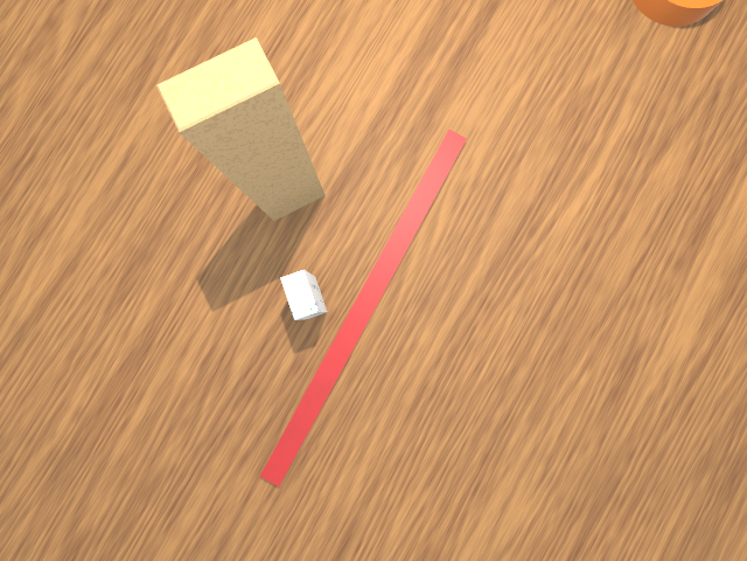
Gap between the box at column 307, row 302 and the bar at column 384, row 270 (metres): 0.014
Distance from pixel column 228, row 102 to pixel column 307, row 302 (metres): 0.123
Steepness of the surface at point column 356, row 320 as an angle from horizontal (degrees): 0
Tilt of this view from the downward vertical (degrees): 4
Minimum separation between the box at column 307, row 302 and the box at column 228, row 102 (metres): 0.048
